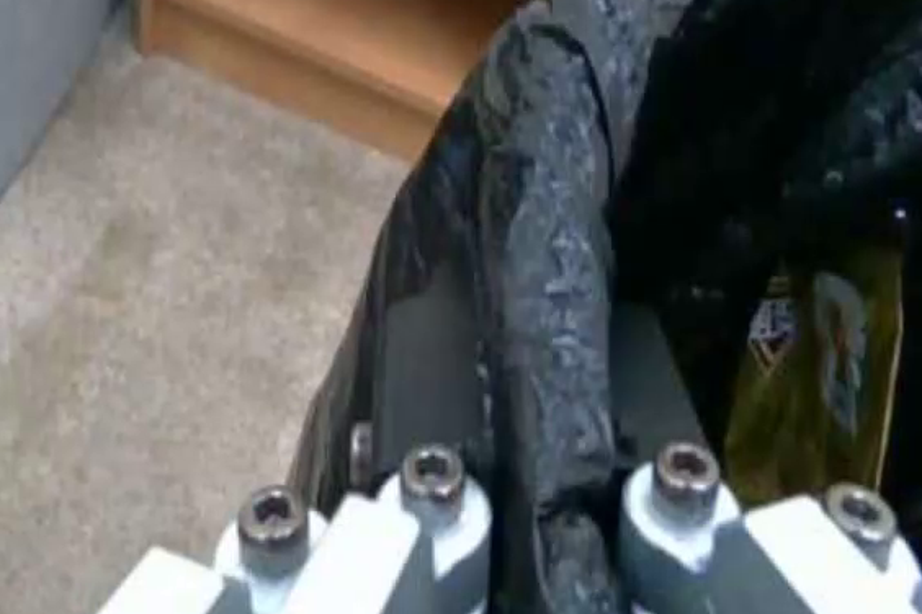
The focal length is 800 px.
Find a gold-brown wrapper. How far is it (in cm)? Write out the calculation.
Position in the image: (819, 373)
Opposite edges: (743, 351), (896, 371)
Apparent span = √((896 − 743)² + (371 − 351)²) = 154 px
Real span ≈ 3.9 cm
Depth = focal length × real span / apparent span = 800 × 3.9 / 154 = 20.3 cm
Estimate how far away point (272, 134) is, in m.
0.81
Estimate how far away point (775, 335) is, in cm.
22.4
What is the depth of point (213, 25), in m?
0.81
